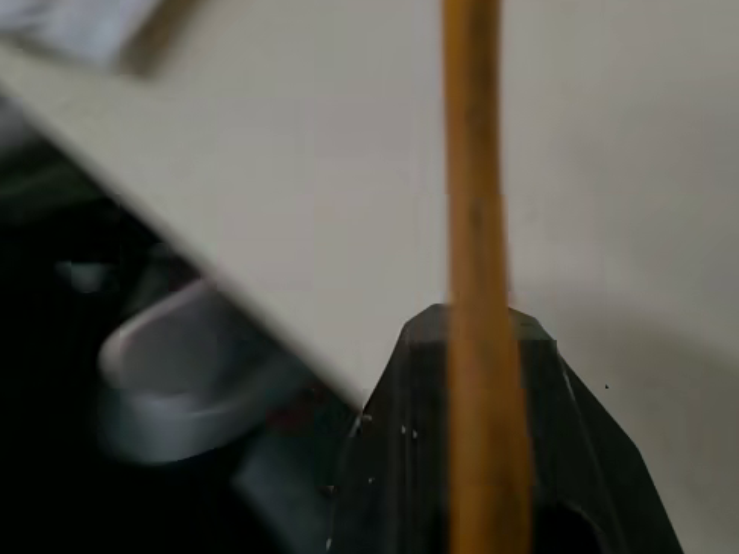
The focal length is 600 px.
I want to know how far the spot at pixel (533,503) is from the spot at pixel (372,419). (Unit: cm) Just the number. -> 1.9
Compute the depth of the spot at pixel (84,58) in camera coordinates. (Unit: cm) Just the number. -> 18.8
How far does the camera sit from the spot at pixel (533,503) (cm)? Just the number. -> 6.0
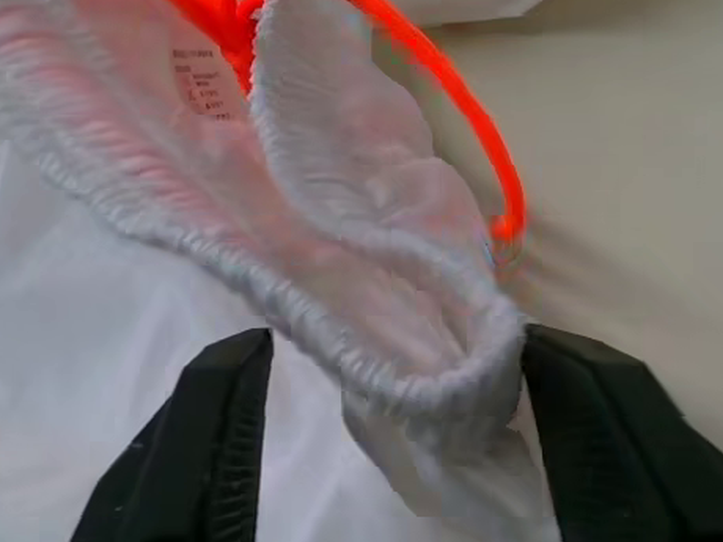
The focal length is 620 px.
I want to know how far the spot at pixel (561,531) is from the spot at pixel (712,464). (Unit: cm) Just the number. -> 2.3
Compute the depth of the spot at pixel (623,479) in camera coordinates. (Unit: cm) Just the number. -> 6.6
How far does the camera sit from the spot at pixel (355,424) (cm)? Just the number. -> 8.4
